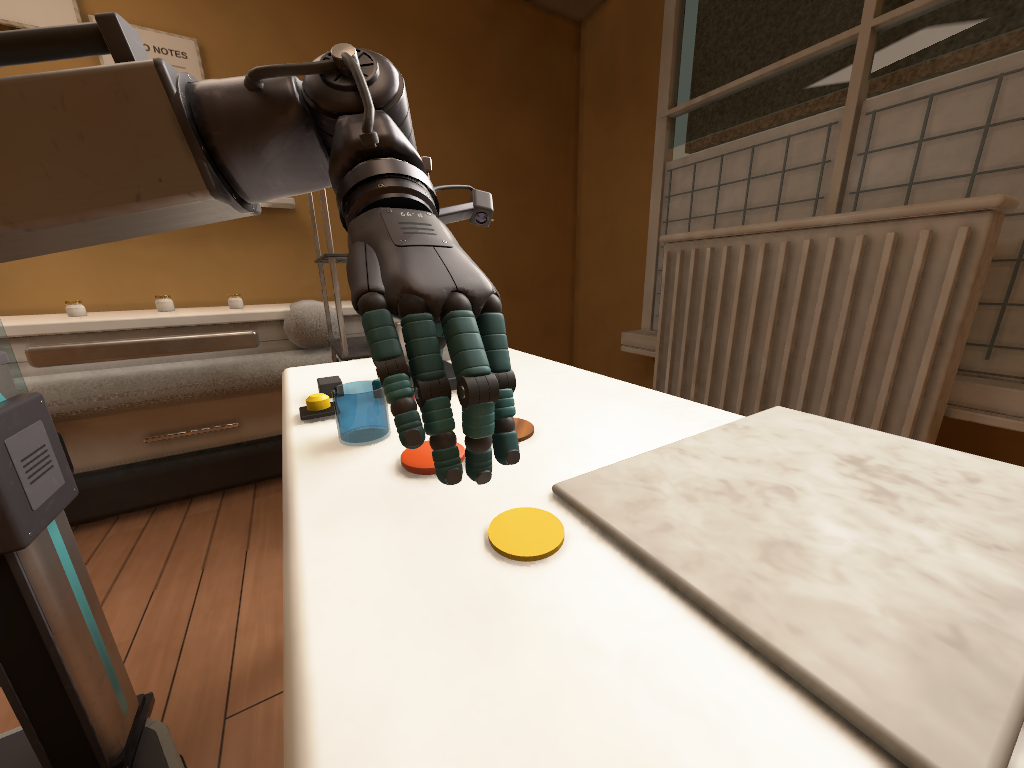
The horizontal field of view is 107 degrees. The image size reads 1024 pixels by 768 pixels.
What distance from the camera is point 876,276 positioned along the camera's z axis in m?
1.460

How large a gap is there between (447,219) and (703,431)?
1.513 ft

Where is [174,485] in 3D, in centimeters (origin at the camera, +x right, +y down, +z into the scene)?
(-156.6, 47.1, 175.6)

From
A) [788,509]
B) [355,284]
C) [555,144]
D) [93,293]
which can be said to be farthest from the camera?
[555,144]

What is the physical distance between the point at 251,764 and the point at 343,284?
7.947 feet

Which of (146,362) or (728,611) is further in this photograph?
(146,362)

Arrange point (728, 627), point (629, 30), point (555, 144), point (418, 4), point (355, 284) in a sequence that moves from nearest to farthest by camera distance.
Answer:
point (355, 284)
point (728, 627)
point (418, 4)
point (629, 30)
point (555, 144)

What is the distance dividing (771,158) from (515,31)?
2.123 m

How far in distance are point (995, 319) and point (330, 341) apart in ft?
8.908

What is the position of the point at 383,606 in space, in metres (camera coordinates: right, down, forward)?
(-0.091, 0.157, 0.268)

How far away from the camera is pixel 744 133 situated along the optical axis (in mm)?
2271

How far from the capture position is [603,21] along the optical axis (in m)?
2.872

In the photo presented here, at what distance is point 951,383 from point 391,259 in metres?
2.094

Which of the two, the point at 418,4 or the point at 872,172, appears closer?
the point at 872,172

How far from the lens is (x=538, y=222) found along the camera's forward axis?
327.1cm

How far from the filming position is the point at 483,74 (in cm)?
277.0

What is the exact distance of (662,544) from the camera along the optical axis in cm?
30.7

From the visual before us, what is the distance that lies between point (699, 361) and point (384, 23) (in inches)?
112.82

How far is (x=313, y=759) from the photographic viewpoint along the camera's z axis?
0.603 feet

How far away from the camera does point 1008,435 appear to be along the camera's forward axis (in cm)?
151.5

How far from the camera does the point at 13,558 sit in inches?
19.33

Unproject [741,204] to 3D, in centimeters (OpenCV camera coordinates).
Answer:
(132.1, -103.3, 217.8)
